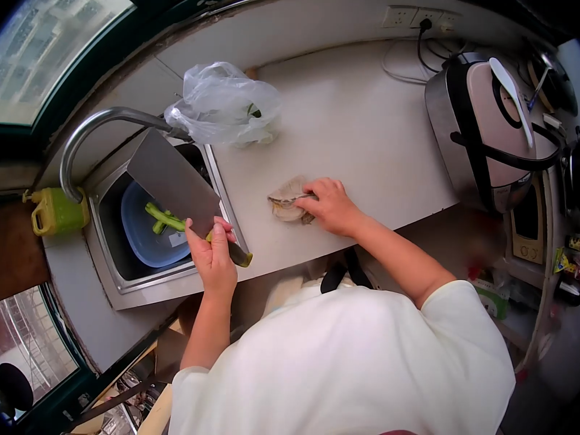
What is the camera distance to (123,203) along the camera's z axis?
0.624 m

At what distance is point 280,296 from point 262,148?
13.32 inches

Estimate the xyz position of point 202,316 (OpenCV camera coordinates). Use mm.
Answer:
(-135, 153, 302)

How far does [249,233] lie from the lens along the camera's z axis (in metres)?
0.511

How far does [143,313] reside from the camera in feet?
2.348

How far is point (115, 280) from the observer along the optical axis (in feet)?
1.831

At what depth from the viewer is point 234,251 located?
0.366m

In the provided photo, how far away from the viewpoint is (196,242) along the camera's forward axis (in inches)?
10.88

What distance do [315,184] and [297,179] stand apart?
0.159 feet

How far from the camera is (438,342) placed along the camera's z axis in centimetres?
16.9

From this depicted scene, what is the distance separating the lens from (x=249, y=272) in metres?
0.524

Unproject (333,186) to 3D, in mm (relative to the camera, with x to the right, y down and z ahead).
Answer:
(85, -61, 432)

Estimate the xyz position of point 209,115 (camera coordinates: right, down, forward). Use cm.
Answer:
(-15.4, -19.7, 37.8)

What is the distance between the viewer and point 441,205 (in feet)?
1.519
